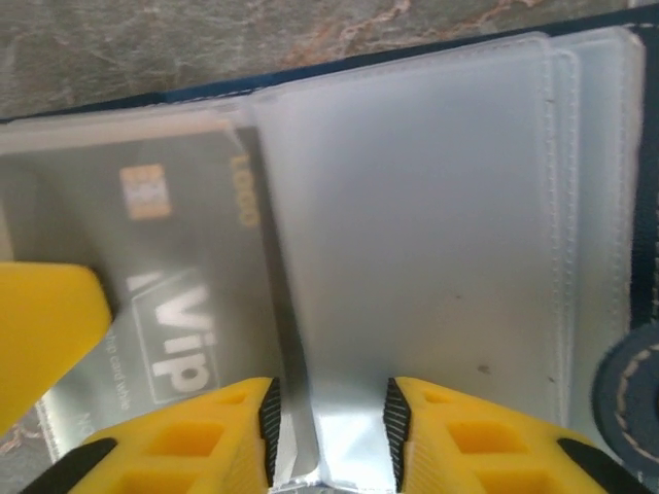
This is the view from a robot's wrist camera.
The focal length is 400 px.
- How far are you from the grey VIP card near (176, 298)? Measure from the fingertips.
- around 4.4 centimeters
